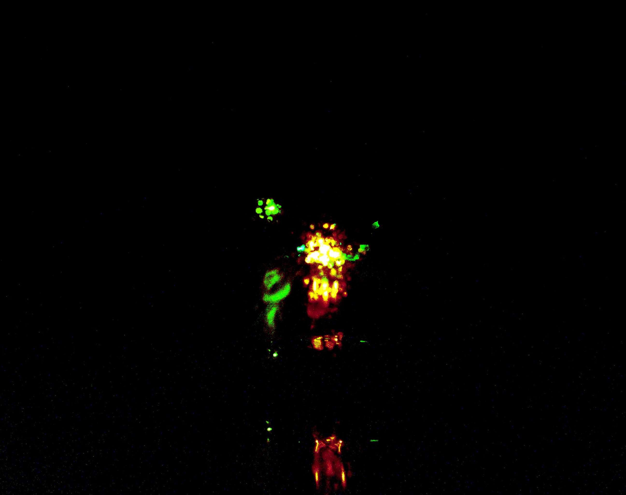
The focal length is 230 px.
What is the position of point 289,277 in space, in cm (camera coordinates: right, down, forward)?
(-139, 154, 1182)

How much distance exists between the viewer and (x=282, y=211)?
96.5 feet

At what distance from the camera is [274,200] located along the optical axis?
25476mm

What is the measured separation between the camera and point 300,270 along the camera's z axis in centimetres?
1527

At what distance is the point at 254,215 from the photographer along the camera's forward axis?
24462mm

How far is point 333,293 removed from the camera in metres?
7.79

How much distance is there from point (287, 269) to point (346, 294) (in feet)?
30.7

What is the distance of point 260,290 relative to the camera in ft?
27.8

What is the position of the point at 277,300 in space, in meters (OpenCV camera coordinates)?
(-1.14, 1.53, 6.72)

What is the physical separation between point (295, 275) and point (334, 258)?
3.69 m

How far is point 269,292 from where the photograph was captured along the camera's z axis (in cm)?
782

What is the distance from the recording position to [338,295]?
23.0ft

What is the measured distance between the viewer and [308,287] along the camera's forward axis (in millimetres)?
8857

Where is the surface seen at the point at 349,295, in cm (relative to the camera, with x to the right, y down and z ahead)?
(101, 152, 734)
